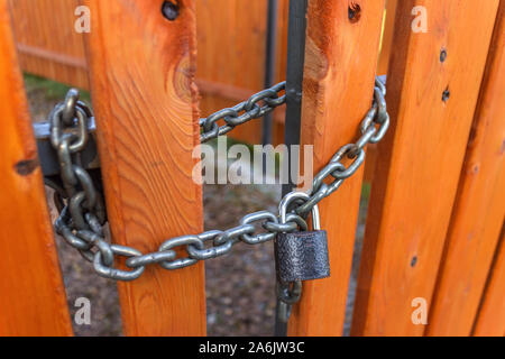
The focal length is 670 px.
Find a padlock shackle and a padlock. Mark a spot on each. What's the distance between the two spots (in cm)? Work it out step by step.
Padlock shackle: pixel (291, 200), depth: about 63.0 cm
Padlock: pixel (301, 248), depth: about 62.6 cm
Difference across the image: about 4.6 cm
Depth difference = 63.0 - 62.6 = 0.4 cm
Straight-line distance = sqrt(difference across the image^2 + depth difference^2) = sqrt(4.6^2 + 0.4^2) = 4.6 cm
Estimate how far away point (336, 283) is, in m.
0.729
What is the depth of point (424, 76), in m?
0.684
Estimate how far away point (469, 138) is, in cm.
75.9
